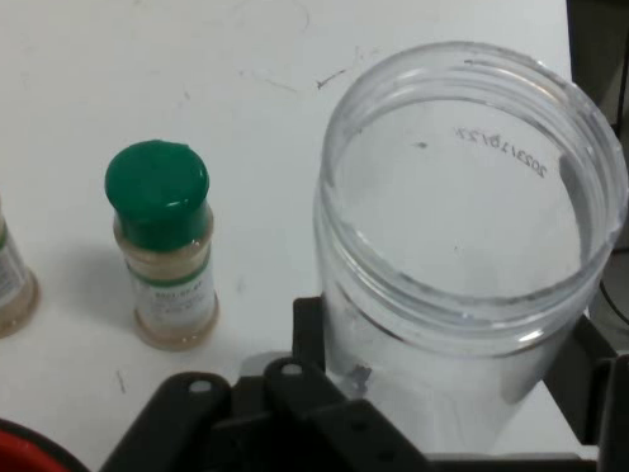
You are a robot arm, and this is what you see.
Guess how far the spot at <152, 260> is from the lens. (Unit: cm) 28.4
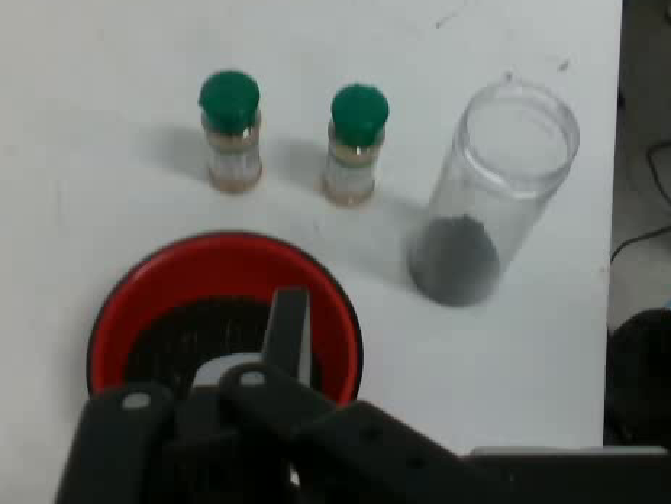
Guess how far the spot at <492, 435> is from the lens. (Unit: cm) 56.2
